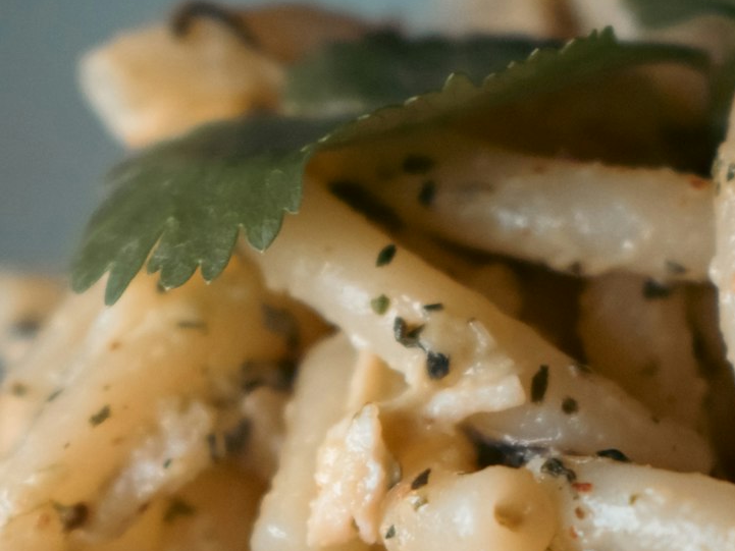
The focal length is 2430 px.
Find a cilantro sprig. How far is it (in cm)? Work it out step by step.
Location: (277, 149)
Opposite edges: (75, 255), (698, 53)
Span in pixels = sqrt((698 - 75)^2 + (255 - 53)^2) = 655 px
Actual span ≈ 3.5 cm
Depth = focal length * actual span / span in pixels = 2430 * 3.5 / 655 = 13.0 cm
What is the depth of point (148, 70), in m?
0.15
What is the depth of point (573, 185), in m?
0.13
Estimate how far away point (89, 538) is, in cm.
13.0
